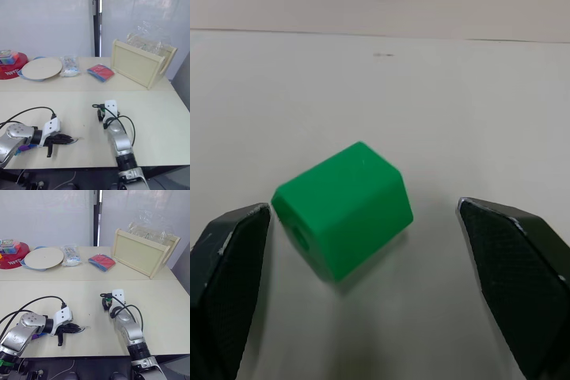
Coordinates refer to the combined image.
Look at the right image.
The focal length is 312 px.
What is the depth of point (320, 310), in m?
0.089
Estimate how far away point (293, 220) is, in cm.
8.5
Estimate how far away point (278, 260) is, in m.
0.099
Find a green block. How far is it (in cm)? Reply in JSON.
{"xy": [346, 207], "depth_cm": 8.0}
